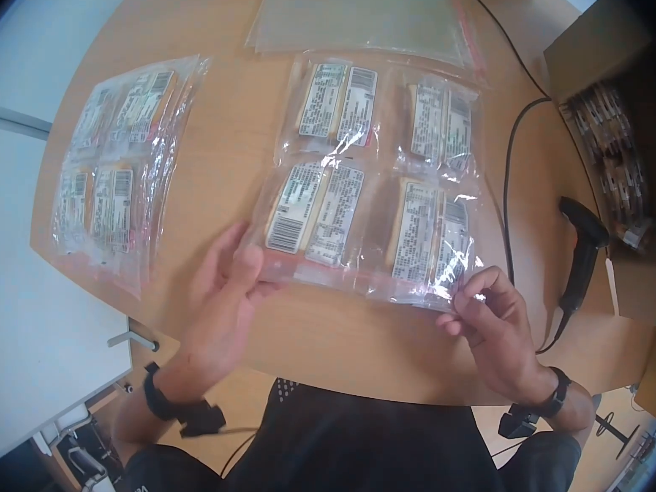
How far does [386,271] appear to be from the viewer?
239 mm

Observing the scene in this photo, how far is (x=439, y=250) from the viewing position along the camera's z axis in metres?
0.239

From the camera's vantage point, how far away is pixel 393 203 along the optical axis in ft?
0.859

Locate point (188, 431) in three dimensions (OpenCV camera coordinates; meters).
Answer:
(-0.163, 0.218, 0.213)

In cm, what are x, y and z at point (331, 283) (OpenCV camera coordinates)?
(0.3, 3.4, 23.7)

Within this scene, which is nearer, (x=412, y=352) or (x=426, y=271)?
(x=426, y=271)

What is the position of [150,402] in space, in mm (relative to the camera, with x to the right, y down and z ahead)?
(-194, 170, 196)

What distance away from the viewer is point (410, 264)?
238 millimetres

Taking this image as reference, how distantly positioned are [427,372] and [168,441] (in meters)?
0.342

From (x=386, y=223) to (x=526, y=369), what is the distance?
20.9 cm

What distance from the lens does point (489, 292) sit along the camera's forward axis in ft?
0.748

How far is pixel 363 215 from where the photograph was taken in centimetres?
26.0

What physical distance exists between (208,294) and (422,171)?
25.8cm

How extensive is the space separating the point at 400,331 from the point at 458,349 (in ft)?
0.300

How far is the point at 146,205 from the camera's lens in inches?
10.13

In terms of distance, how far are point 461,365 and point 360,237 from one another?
222 millimetres

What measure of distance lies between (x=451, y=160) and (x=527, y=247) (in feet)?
0.501

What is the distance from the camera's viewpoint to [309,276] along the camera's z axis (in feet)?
0.779

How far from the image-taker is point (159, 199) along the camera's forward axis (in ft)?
0.901
